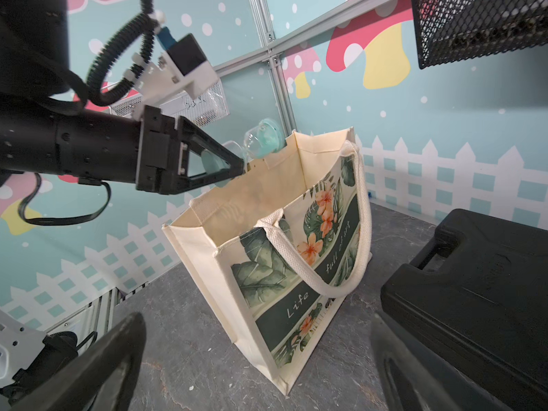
Query: Distance from the jaw tips to the hourglass near column 261, row 140 along the approach axis? I need it in millimeters. Roughly is fine.
Result: 235 millimetres.
Query: In the wrist camera image, what side-to-side and up-down translation aligns the tool tip with the hourglass near column 261, row 140? I need it in millimeters. Roughly is fine.
Result: Right: 1 millimetre; up: 18 millimetres.
